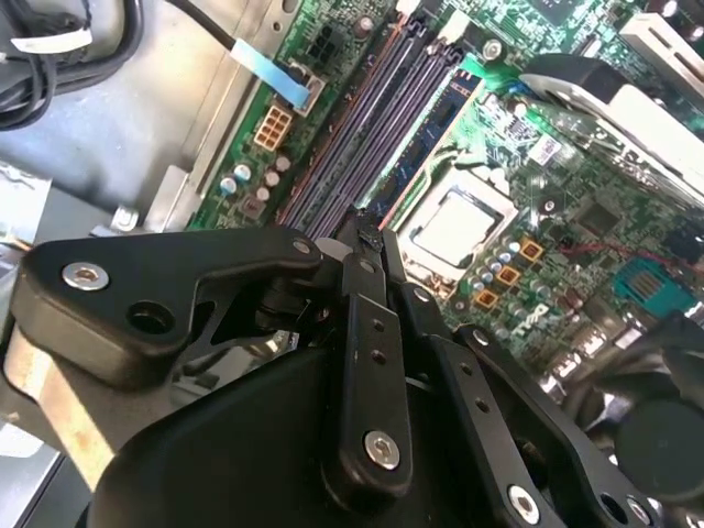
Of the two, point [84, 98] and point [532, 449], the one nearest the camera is point [532, 449].
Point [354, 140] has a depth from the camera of 201 mm.
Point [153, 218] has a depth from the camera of 226 mm.
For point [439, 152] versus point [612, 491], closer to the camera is point [612, 491].
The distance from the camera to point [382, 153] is 206 mm.
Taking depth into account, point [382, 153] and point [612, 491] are 162 mm apart.
